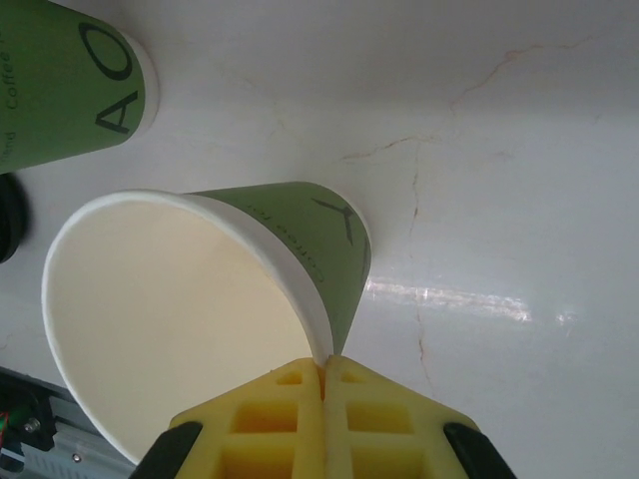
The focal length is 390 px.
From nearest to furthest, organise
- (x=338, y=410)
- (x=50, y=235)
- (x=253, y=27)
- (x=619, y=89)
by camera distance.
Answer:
(x=338, y=410)
(x=619, y=89)
(x=253, y=27)
(x=50, y=235)

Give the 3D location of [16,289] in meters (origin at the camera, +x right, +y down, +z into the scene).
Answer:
(-0.248, 0.041, 0.319)

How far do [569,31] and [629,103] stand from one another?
36mm

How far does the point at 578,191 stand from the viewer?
0.534 feet

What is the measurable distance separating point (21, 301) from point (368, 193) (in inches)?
12.18

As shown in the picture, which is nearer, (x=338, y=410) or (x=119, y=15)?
(x=338, y=410)

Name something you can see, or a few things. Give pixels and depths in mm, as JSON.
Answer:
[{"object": "white veined table", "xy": [499, 151], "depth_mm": 169}, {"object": "open-topped green cup", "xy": [290, 234], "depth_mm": 107}]

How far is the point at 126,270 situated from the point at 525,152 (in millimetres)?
162

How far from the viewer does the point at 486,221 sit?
0.587 ft

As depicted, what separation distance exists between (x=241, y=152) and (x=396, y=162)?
0.084 meters

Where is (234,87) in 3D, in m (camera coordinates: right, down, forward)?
(-0.043, -0.078, 0.201)

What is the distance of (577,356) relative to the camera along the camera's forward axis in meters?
0.183

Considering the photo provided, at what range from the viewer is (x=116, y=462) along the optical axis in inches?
13.73

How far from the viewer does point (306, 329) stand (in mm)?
88

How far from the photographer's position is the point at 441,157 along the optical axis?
177 mm

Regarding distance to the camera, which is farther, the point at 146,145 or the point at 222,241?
the point at 146,145

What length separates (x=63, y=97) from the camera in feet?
0.520

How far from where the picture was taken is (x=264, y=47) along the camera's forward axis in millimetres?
190
